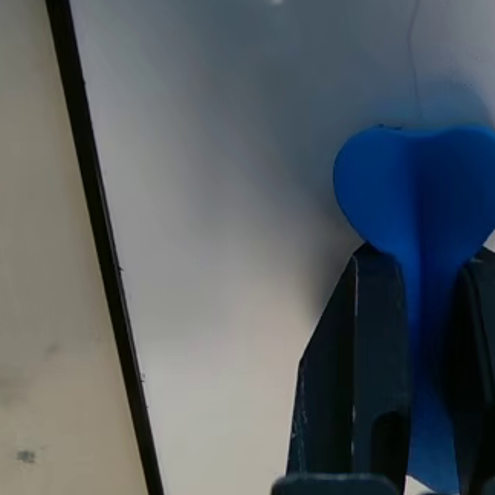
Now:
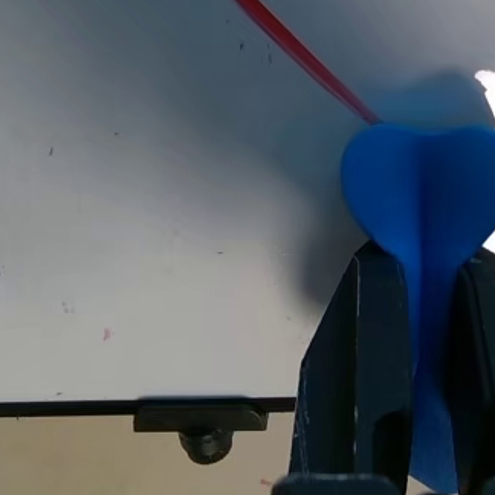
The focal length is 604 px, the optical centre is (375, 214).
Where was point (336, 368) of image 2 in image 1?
on the gripper
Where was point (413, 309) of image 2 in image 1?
on the gripper
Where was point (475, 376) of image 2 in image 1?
on the gripper
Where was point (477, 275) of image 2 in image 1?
on the gripper
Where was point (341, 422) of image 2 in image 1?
on the gripper
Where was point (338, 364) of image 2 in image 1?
on the gripper
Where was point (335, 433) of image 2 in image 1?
on the gripper
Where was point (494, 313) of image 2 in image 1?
on the gripper
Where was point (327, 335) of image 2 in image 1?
on the gripper
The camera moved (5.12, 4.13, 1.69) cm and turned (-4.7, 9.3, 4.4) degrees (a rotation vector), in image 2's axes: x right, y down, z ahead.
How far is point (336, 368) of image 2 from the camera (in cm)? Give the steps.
In image 1: it moves with the camera, so can't triangulate
Estimated depth ≈ 8.7 cm
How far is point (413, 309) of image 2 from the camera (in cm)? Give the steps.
In image 1: it moves with the camera, so can't triangulate
Estimated depth ≈ 11.0 cm
